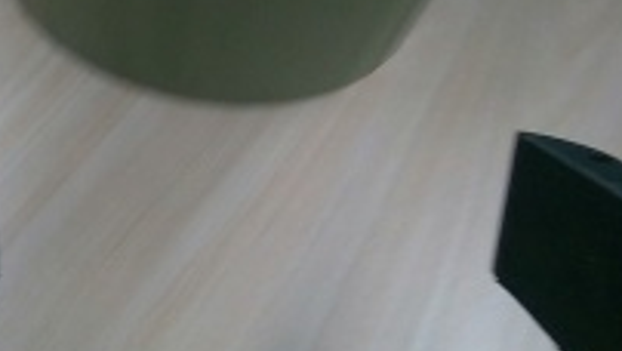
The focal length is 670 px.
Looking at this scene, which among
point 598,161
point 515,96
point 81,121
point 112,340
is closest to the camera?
point 598,161

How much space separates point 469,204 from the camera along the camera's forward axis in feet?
0.716

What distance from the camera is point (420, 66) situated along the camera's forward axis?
9.77 inches

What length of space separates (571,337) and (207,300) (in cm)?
10.5

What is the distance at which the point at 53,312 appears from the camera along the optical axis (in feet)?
0.541

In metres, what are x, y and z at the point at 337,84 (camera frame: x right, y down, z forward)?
(0.008, -0.031, 0.227)

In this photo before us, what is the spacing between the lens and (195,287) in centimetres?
17.9

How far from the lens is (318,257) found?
19.4 cm

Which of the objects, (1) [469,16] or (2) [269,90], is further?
(1) [469,16]

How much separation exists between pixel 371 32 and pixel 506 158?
0.204 feet

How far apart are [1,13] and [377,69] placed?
0.437 feet

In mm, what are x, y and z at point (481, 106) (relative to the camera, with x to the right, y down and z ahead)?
(57, -24, 244)

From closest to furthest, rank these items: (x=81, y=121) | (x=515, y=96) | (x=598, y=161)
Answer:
(x=598, y=161) < (x=81, y=121) < (x=515, y=96)

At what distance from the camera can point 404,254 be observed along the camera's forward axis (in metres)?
0.202

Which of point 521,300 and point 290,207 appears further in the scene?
point 290,207

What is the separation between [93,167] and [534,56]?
0.555 ft

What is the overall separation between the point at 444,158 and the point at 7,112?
0.458 ft

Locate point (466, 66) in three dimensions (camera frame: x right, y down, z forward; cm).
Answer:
(5.5, -4.0, 25.4)

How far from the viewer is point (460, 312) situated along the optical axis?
0.197m

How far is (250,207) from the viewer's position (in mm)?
197

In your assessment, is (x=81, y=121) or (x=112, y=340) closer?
(x=112, y=340)

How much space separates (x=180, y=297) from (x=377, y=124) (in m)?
0.090

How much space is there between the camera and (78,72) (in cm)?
20.8
